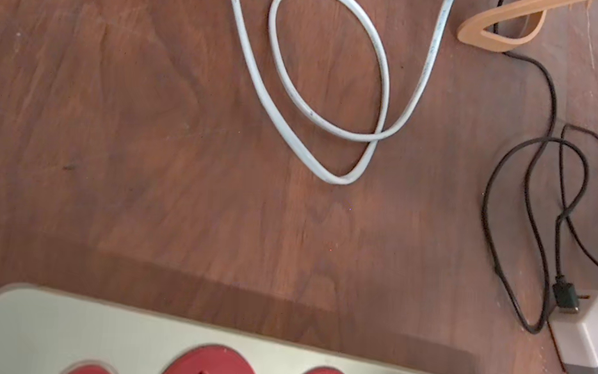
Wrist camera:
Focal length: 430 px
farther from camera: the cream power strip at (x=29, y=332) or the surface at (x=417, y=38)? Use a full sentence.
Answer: Of the cream power strip at (x=29, y=332) and the surface at (x=417, y=38), the one farther from the camera is the surface at (x=417, y=38).
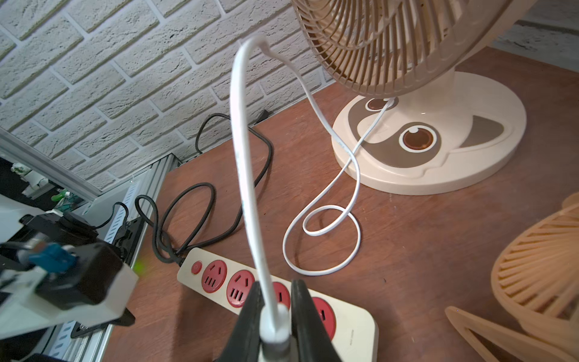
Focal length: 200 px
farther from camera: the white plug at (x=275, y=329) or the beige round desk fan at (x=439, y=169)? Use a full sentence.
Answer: Of the white plug at (x=275, y=329) and the beige round desk fan at (x=439, y=169), the one farther from the camera is the beige round desk fan.
